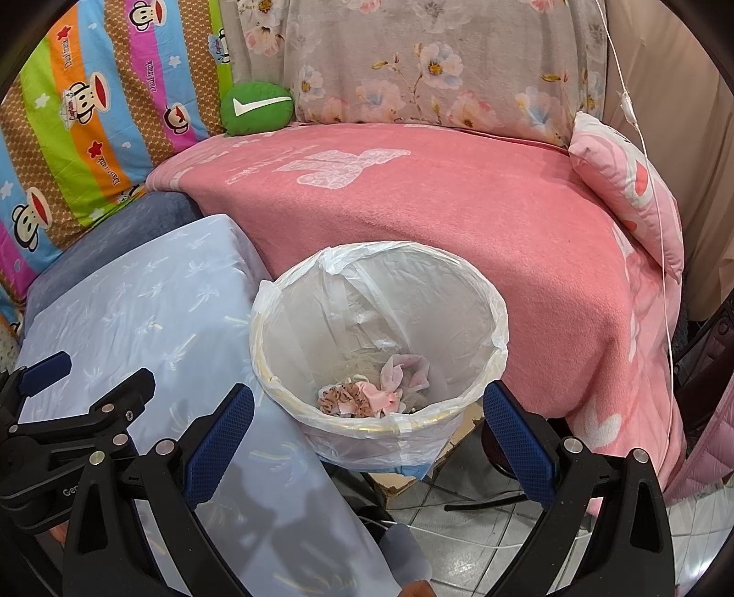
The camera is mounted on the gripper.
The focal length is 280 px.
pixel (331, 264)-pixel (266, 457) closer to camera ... Pixel (266, 457)
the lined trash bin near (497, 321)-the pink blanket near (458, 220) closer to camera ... The lined trash bin
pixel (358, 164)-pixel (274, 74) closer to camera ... Pixel (358, 164)
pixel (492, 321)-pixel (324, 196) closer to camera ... Pixel (492, 321)
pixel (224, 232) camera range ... 45 centimetres
